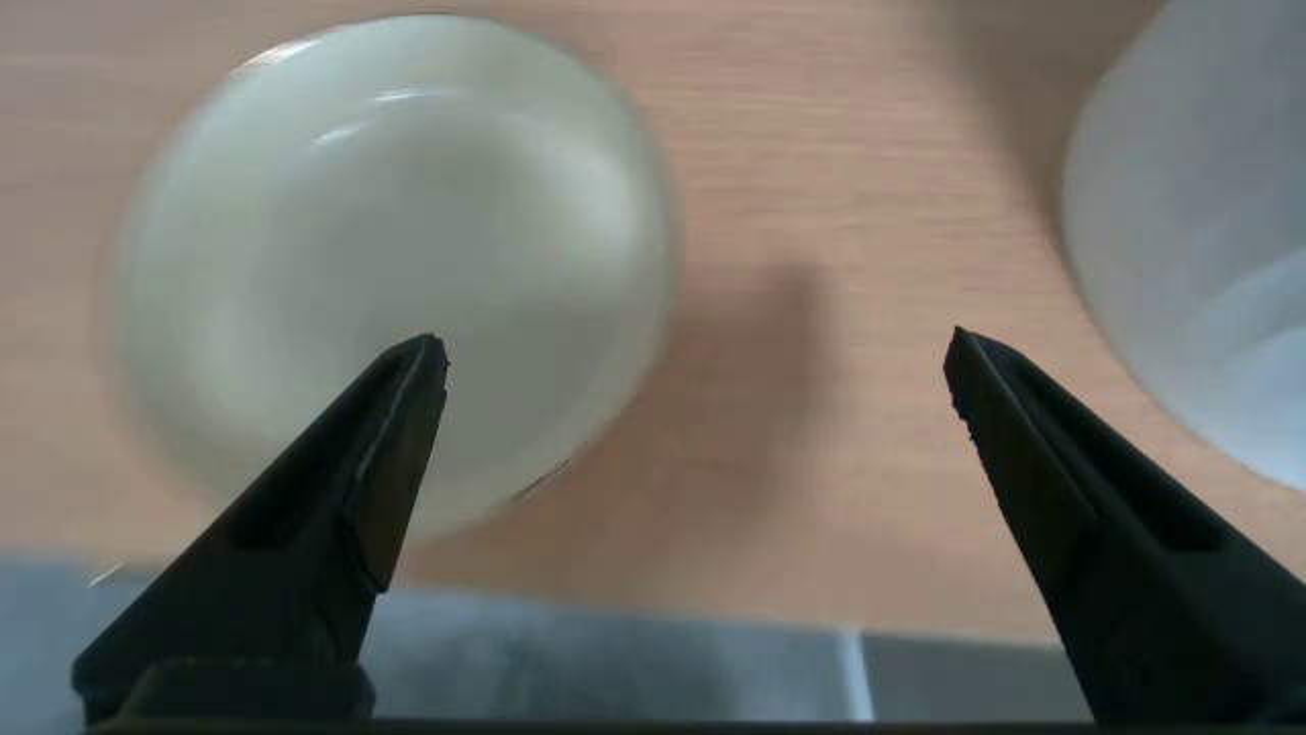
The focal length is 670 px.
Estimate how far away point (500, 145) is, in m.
0.212
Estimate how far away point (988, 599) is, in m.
0.169
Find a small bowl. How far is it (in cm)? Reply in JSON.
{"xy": [405, 186], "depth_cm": 21.0}
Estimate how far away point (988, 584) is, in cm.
16.9
